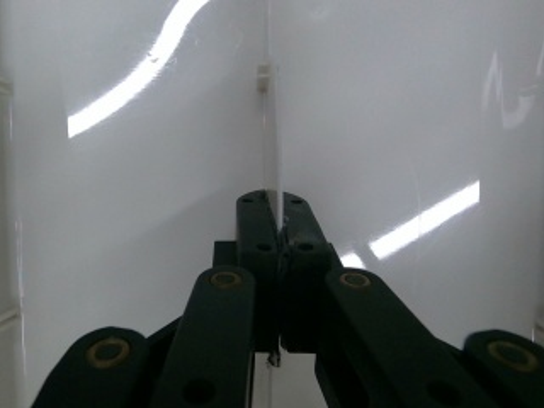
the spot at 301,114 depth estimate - 15.7 centimeters
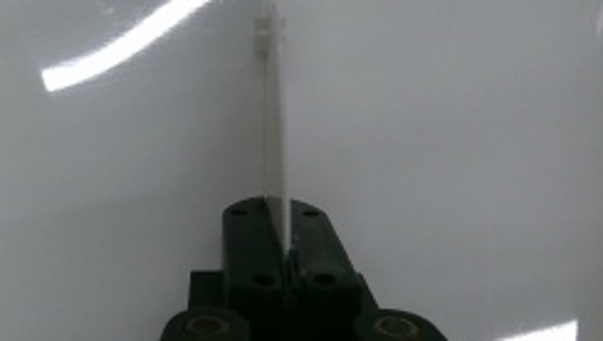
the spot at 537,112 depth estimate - 13.7 centimeters
